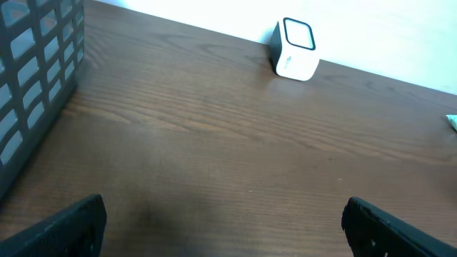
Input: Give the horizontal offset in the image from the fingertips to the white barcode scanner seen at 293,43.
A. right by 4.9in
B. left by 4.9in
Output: A
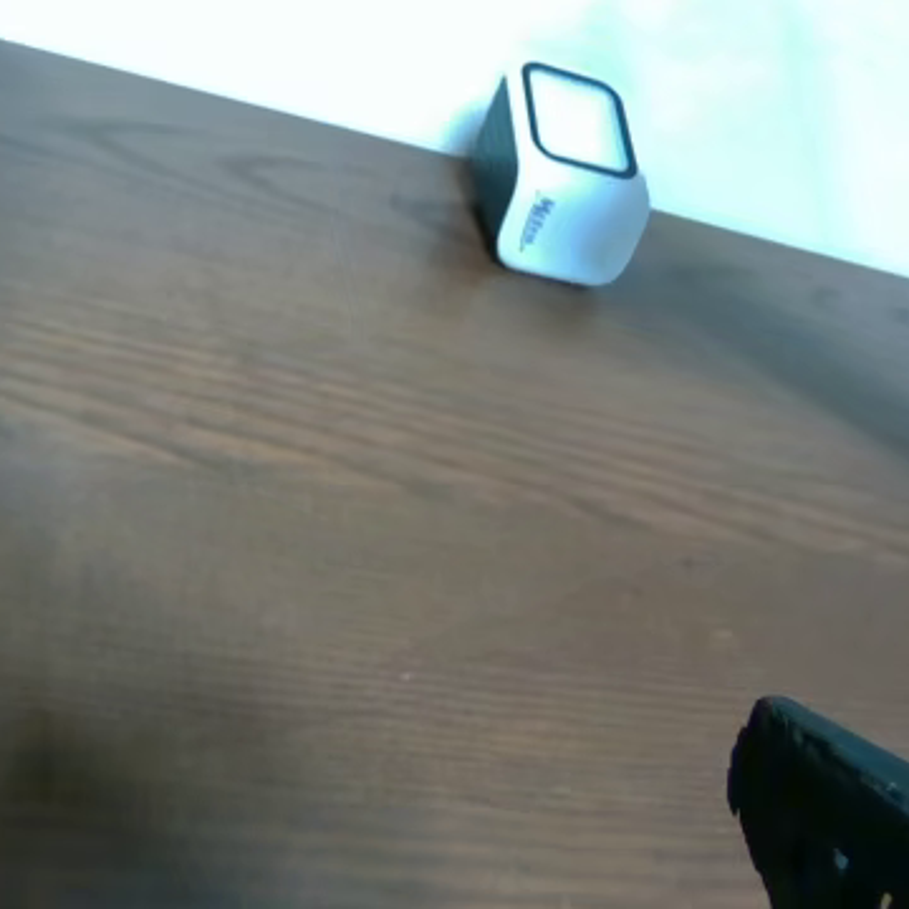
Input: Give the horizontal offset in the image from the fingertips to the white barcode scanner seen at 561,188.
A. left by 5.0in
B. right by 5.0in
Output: B
